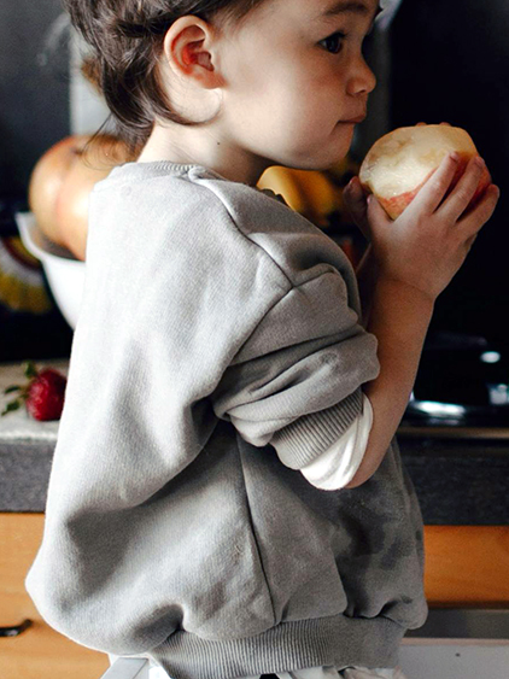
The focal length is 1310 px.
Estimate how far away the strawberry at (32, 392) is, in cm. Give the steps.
Edge pixels: (4, 390), (64, 399)
Actual span ~ 5.2 cm
Span in the image = sqrt((64 - 4)**2 + (399 - 390)**2) = 61 px
Distance = focal length * actual span / span in the image = 1310 * 5.2 / 61 = 111.7 cm
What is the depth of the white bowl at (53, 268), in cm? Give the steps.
Edge pixels: (16, 214), (77, 325)
Actual span ~ 12.7 cm
Span in the image = sqrt((77 - 16)**2 + (325 - 214)**2) = 127 px
Distance = focal length * actual span / span in the image = 1310 * 12.7 / 127 = 131.0 cm
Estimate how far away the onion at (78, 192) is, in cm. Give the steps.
Edge pixels: (118, 138), (66, 248)
Actual span ~ 11.9 cm
Span in the image = sqrt((118 - 66)**2 + (248 - 138)**2) = 122 px
Distance = focal length * actual span / span in the image = 1310 * 11.9 / 122 = 127.8 cm
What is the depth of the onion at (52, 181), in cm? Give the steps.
Edge pixels: (70, 136), (49, 240)
Actual span ~ 11.0 cm
Span in the image = sqrt((70 - 49)**2 + (240 - 136)**2) = 106 px
Distance = focal length * actual span / span in the image = 1310 * 11.0 / 106 = 135.9 cm
